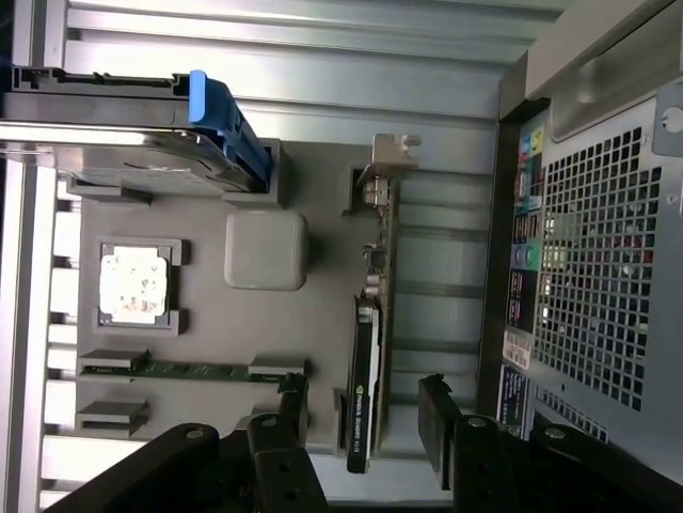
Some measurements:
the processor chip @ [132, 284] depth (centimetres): 27.3
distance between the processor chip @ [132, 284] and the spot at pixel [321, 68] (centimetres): 19.5
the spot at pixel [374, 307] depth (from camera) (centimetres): 22.0
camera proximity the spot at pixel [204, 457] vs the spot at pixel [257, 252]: spot at pixel [204, 457]
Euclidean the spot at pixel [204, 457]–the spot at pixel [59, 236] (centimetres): 27.1
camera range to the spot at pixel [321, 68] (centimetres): 29.3
